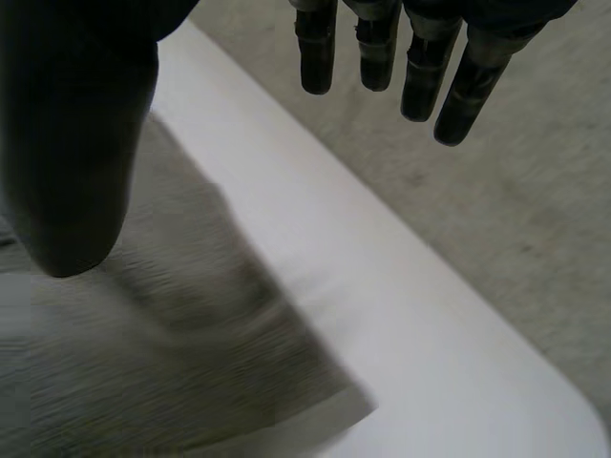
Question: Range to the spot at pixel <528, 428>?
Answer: 41.5 cm

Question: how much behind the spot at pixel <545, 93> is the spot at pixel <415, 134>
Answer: 10.3 cm

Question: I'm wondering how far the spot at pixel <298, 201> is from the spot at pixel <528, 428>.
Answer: 37.9 cm

